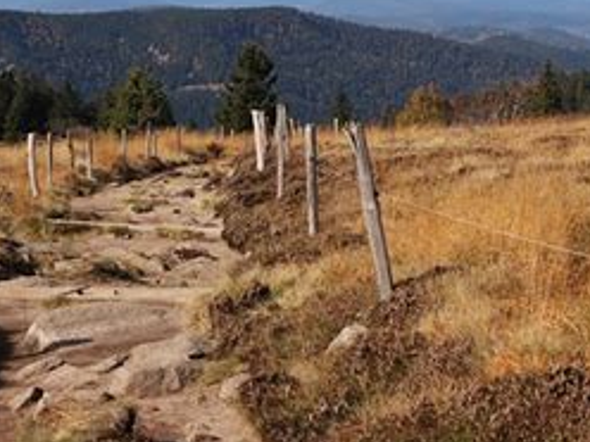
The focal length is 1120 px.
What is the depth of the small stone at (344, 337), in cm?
943.0
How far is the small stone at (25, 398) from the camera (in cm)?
1002.3
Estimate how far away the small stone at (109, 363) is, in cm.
1091.4
